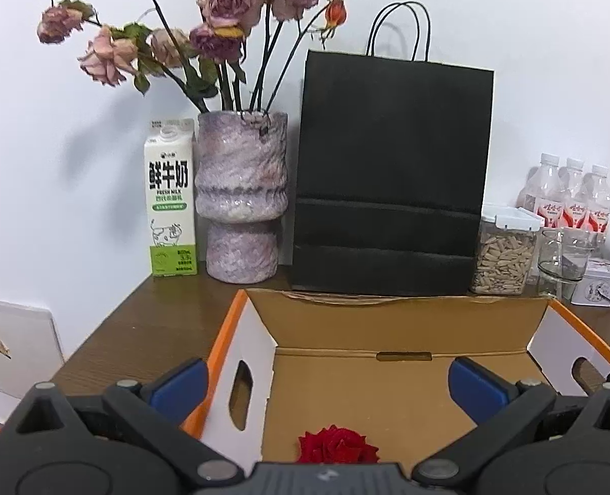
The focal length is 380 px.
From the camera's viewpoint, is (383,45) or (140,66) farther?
(383,45)

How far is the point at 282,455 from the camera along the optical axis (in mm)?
246

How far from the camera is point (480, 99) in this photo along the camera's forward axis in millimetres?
433

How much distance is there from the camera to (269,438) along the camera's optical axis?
0.262m

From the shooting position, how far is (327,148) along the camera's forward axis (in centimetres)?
48.1

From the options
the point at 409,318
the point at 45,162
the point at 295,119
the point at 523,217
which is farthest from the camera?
the point at 45,162

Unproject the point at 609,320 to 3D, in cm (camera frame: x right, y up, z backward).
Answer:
(46.9, -10.8, -43.6)

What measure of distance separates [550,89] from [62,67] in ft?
2.963

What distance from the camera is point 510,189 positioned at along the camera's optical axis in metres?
0.582

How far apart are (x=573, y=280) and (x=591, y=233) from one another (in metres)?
0.135

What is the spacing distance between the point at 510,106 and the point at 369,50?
254mm

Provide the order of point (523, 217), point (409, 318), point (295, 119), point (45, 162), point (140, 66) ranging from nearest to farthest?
point (409, 318) < point (140, 66) < point (523, 217) < point (295, 119) < point (45, 162)

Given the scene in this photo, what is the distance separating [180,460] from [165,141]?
51.8 cm

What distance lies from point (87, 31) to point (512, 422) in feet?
2.641

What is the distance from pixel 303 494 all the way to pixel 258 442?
221 millimetres

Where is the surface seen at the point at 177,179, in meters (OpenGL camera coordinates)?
(-0.185, 0.100, -0.522)

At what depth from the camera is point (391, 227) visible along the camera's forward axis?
1.651 ft

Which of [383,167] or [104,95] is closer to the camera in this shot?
[383,167]

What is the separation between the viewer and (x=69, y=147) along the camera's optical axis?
2.012ft

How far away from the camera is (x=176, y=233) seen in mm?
545

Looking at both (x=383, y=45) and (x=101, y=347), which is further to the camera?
(x=383, y=45)

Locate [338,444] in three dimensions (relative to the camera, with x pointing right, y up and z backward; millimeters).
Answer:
(20, -126, -217)

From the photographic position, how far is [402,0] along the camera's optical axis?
50.1cm
